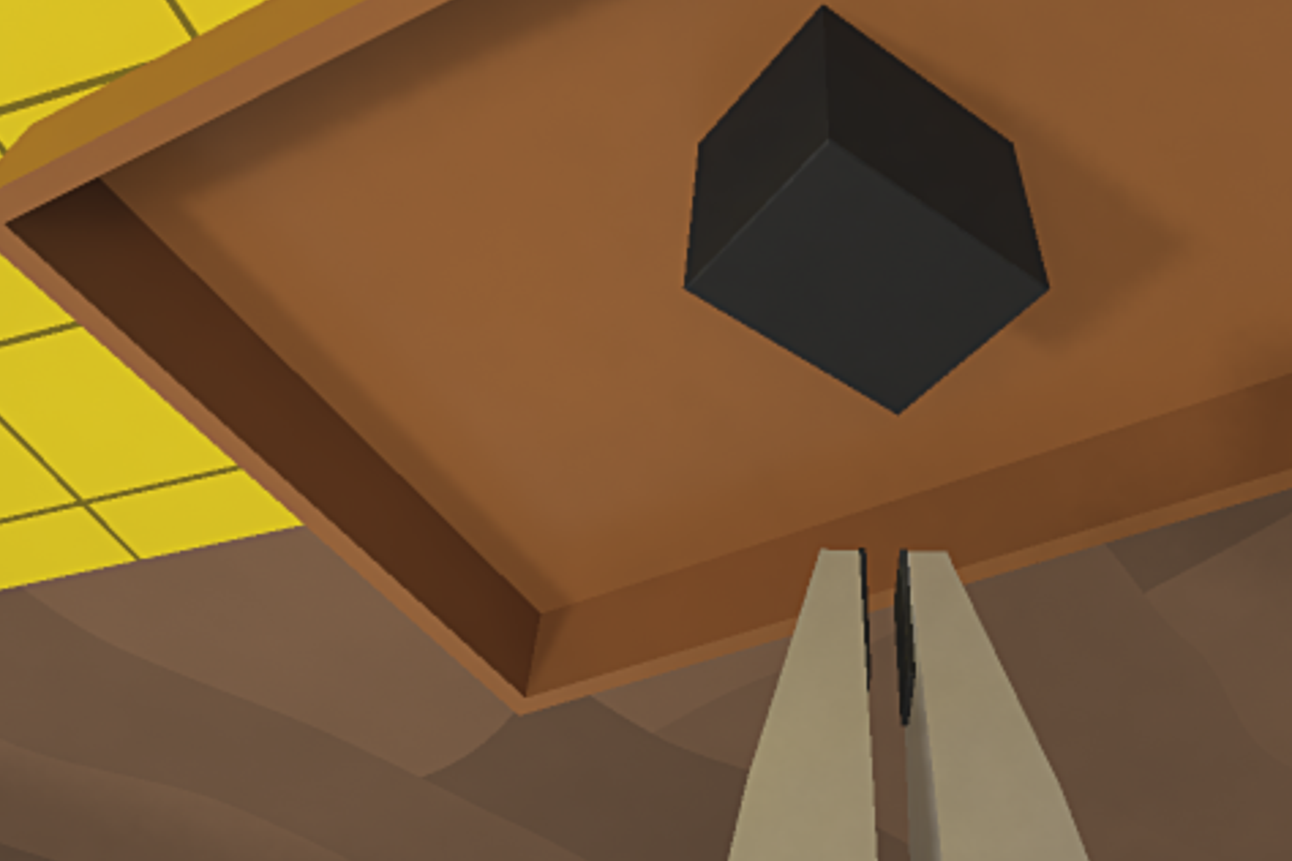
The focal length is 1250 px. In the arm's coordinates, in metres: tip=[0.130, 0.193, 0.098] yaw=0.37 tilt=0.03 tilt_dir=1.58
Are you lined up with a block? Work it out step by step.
Block: pixel (862, 216)
Where the gripper would land: (859, 278)
Error right in the picture ≈ 0.000 m
Error up in the picture ≈ 0.011 m
Picture right, in the arm's axes = (cos(yaw), sin(yaw)) = (cos(0.37), sin(0.37)) = (0.932, 0.362)
Picture up, in the arm's axes = (-sin(yaw), cos(yaw)) = (-0.362, 0.932)
Move = error right · picture right + error up · picture up = 0.000 · (0.932, 0.362) + 0.011 · (-0.362, 0.932) = (-0.004, 0.010) m
New position = tip + move = (0.130, 0.193) + (-0.004, 0.010) = (0.126, 0.203) m
Distance to move = √((-0.004)² + 0.010²) = 0.011 m
Lined up (within 0.02 m)? 0.011 < 0.02, so yes
